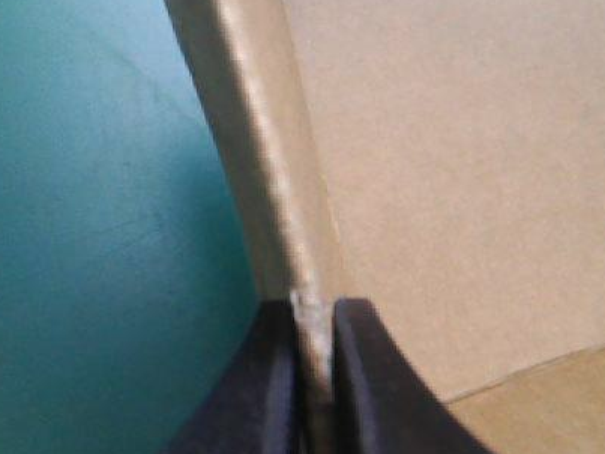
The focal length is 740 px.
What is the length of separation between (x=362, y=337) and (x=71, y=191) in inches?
9.61

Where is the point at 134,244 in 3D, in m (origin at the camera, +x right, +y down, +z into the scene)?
(-0.072, 0.007, 0.321)

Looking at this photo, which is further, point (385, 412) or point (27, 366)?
point (27, 366)

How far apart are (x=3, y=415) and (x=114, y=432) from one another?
0.043 metres

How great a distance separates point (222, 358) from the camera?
1.054 feet

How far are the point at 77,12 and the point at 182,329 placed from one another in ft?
0.488

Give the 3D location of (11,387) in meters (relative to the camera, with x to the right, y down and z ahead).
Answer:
(-0.116, 0.063, 0.306)

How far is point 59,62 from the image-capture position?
1.066ft

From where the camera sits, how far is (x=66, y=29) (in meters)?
0.327

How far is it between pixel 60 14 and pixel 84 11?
0.010 m

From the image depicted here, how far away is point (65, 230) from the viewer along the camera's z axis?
1.040 feet

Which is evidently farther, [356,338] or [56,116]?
[56,116]

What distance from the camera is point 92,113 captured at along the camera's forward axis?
326 mm

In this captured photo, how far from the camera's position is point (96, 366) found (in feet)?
1.024

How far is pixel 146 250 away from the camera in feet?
1.056

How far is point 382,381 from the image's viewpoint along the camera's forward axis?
91 mm

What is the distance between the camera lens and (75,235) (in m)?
0.317

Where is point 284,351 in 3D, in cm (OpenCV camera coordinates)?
(-0.2, 1.6, 9.9)

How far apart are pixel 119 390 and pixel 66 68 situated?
0.140 meters

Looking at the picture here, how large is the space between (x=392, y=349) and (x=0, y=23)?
28.5 centimetres

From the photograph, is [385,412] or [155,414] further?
[155,414]
